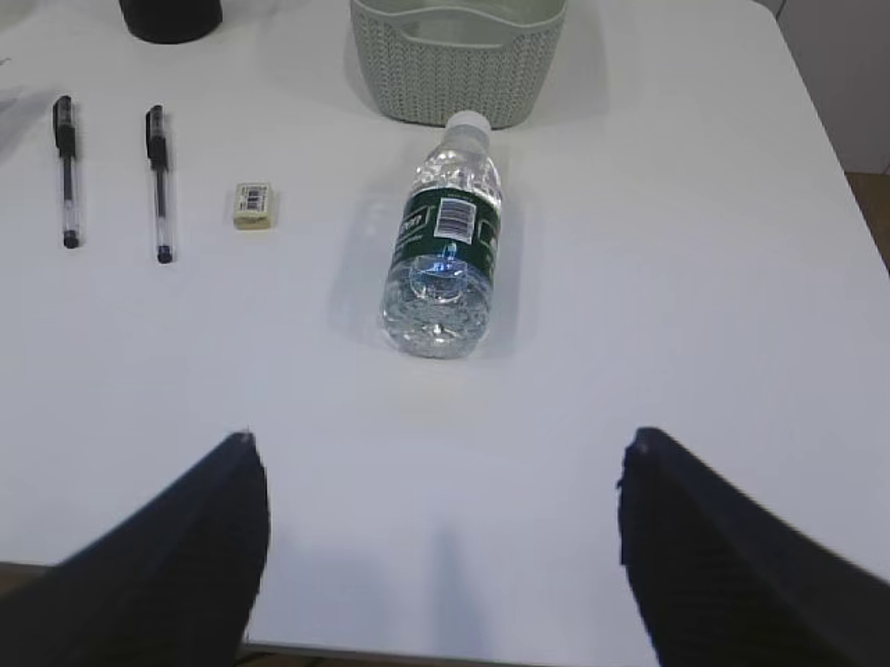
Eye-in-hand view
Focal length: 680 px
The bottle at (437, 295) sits 0.237 m from the gripper's fingertips.
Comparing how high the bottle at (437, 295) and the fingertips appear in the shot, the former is higher.
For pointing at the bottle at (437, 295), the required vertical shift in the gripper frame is down.
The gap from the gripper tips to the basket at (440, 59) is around 0.389 m.
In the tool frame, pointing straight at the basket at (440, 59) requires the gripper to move up.
